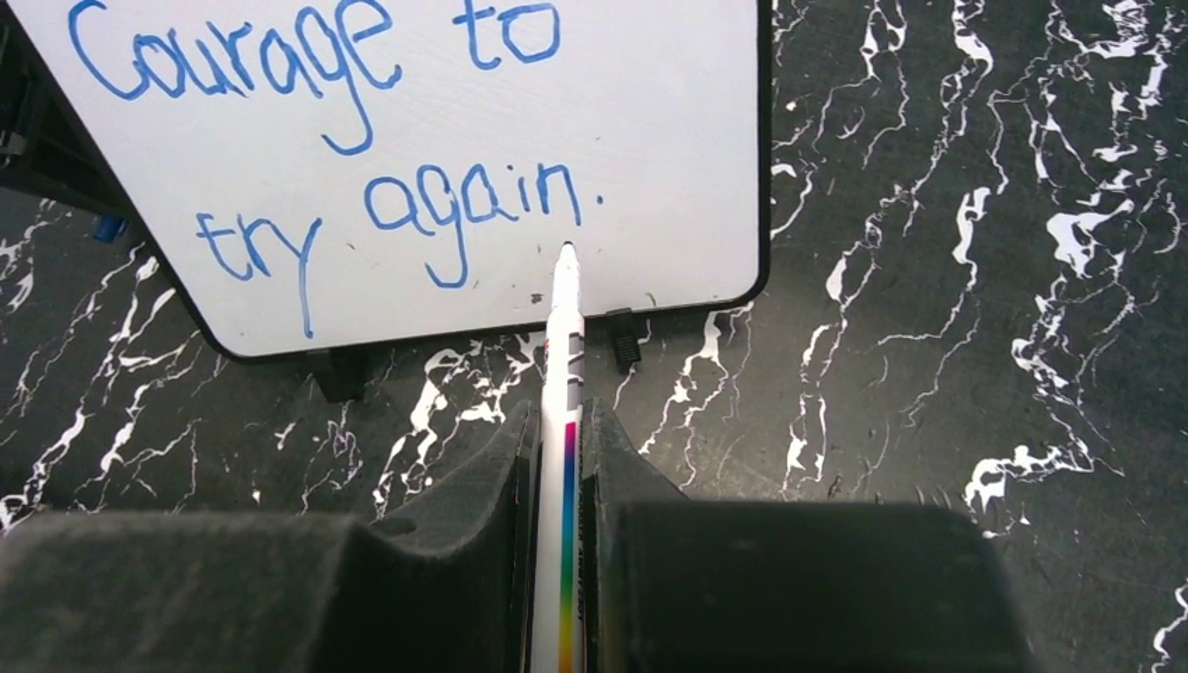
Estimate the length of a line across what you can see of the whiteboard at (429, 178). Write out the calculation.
Actual size: about 29.1 cm
Edge pixels: (116, 178), (760, 178)
Size in pixels = 760 - 116 = 644 px
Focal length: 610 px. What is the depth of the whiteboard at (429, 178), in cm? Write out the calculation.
Distance = focal length * actual size / size in pixels = 610 * 29.1 / 644 = 27.6 cm
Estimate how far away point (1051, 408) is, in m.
0.299
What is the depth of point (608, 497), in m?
0.085
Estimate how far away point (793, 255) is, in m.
0.341
